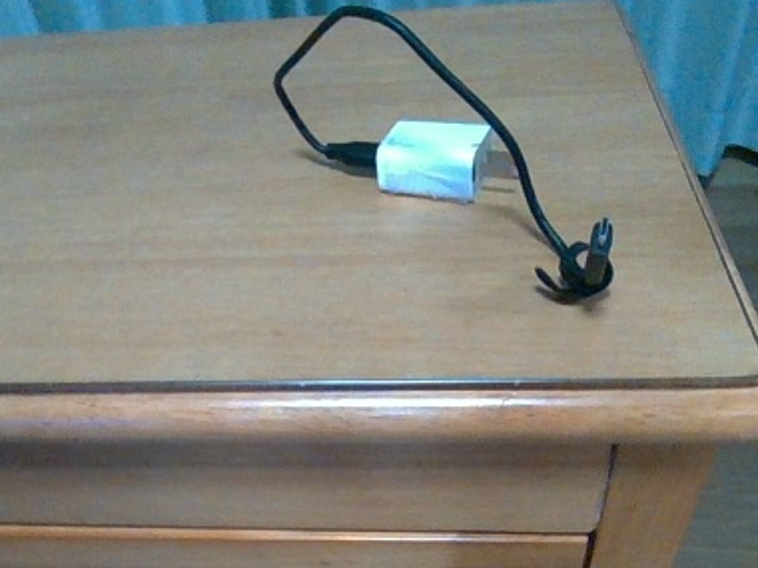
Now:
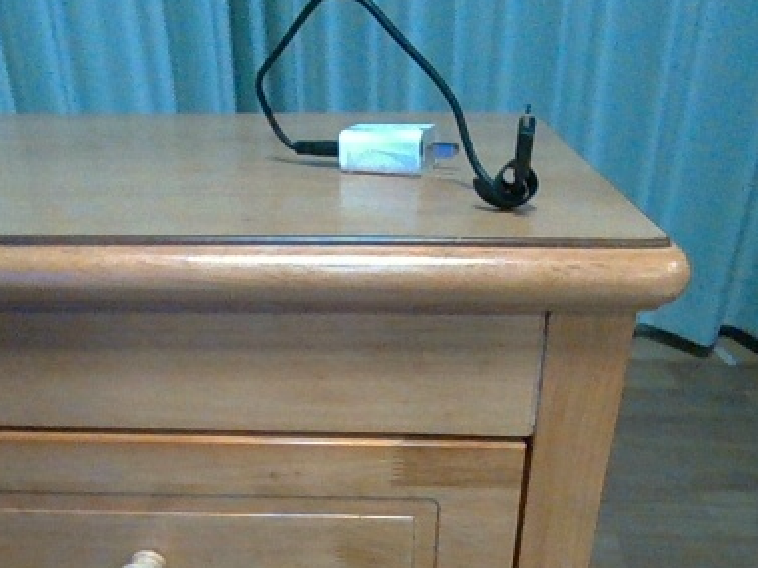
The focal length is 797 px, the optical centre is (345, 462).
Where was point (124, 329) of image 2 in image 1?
[157, 453]
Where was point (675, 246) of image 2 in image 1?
out of view
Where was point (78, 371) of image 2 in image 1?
[116, 485]
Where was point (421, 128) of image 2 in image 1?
[475, 142]
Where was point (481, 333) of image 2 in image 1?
[542, 454]
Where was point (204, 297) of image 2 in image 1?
[238, 440]
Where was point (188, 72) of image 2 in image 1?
out of view
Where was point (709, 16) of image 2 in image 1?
out of view
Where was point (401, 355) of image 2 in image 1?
[454, 472]
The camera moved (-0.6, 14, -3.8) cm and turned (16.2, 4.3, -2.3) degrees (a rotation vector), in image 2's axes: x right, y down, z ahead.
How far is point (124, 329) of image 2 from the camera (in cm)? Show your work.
Match in image 1: (157, 453)
Lens distortion: small
Corrected for the turn = (157, 453) rotated by (-16.2, -4.3, 2.3) degrees = (80, 677)
Disparity in y = 677 − 329 = 348 px
Pixels from centre = 677 − 462 = 215 px
Depth = (focal length × move down − pixels from centre × move ahead) / disparity = (797 × 14 − 215 × (-3.8)) / 348 = (11158 − (-817)) / 348 = 11975 / 348 = 34.4 cm
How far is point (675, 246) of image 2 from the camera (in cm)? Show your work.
Match in image 1: out of view, so can't triangulate
Depth ≈ 31.7 cm
